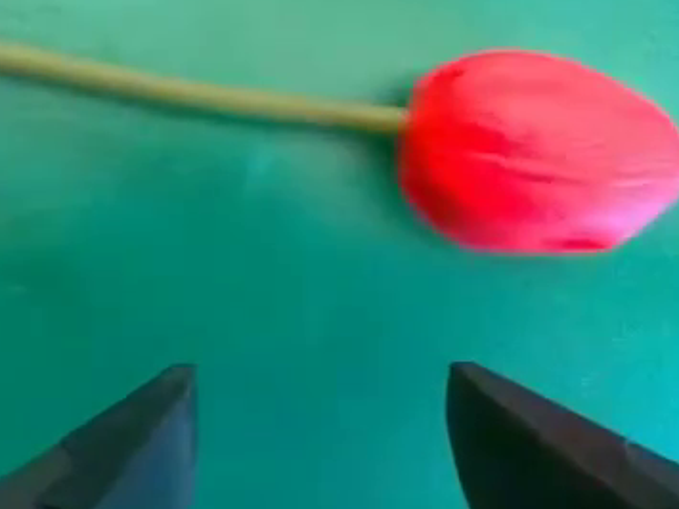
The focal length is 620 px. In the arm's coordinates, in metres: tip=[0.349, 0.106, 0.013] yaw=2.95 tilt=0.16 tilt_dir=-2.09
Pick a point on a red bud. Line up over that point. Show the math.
Red bud: pixel (544, 150)
Spot straight below the gripper: (317, 343)
Error right in the image ≈ 0.039 m
Error up in the image ≈ 0.040 m
Image right, in the arm's axes = (cos(yaw), sin(yaw)) = (cos(2.95), sin(2.95)) = (-0.982, 0.190)
Image up, in the arm's axes = (-sin(yaw), cos(yaw)) = (-0.190, -0.982)
Move = error right × image right + error up × image up = 0.039 × (-0.982, 0.190) + 0.040 × (-0.190, -0.982) = (-0.046, -0.032) m
Target = tip + move = (0.349, 0.106) + (-0.046, -0.032) = (0.303, 0.074) m
Distance to move = √((-0.046)² + (-0.032)²) = 0.056 m
Already lined up (within 0.02 m)? 0.056 ≥ 0.02, so no
